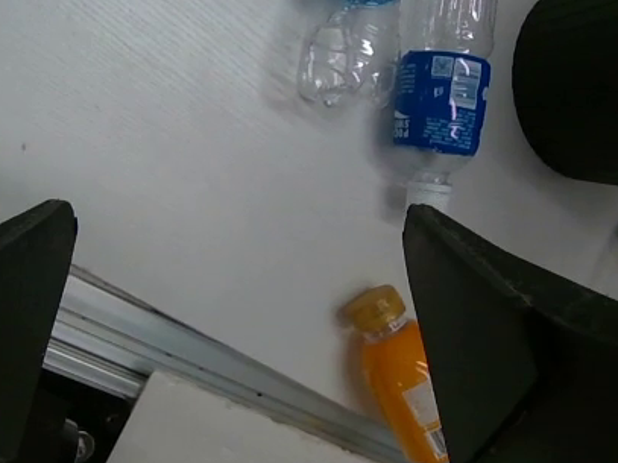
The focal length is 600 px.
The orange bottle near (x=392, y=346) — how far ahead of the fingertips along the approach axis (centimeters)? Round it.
Looks like 7 centimeters.
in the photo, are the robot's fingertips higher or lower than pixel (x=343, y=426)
In the photo, the robot's fingertips appear higher than pixel (x=343, y=426).
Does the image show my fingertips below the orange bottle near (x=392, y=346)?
No.
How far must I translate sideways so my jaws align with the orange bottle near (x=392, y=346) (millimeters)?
Estimate: 98 millimeters right.
